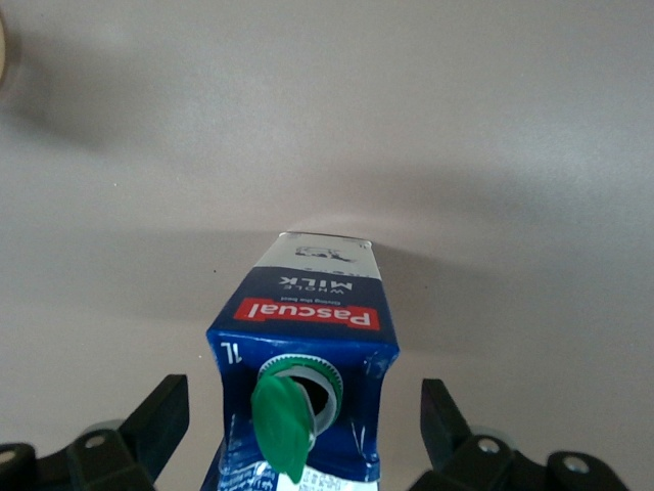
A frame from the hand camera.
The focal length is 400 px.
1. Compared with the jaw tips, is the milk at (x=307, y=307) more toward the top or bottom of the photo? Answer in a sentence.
The milk at (x=307, y=307) is nearer the top of the photo than the jaw tips.
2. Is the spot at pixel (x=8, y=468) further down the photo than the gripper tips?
Yes.
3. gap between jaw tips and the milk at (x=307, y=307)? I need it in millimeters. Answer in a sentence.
Right now, the milk at (x=307, y=307) is 38 mm from the gripper tips.
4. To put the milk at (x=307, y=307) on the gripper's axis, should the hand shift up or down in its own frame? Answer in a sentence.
In the tool frame, the vertical direction toward the milk at (x=307, y=307) is up.
